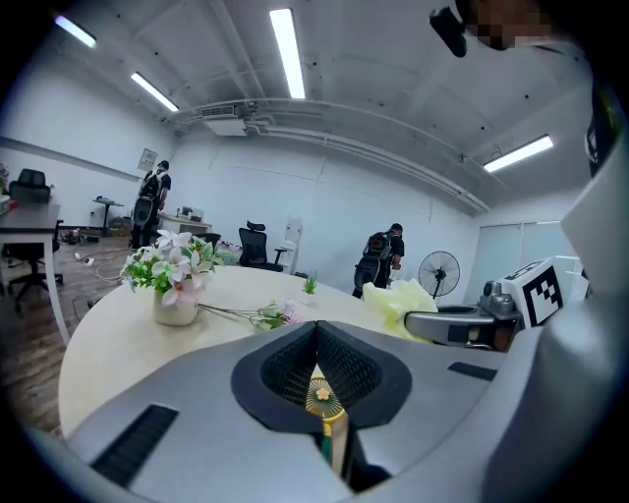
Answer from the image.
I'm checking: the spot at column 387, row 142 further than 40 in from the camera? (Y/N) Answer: Y
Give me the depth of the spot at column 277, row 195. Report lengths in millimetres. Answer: ~2954 mm
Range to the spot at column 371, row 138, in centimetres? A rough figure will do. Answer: ~254 cm
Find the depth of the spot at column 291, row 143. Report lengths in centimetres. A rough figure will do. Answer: ~293 cm
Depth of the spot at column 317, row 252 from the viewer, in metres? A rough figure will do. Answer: ~2.94 m
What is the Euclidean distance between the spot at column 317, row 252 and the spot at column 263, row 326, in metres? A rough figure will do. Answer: ~2.63 m
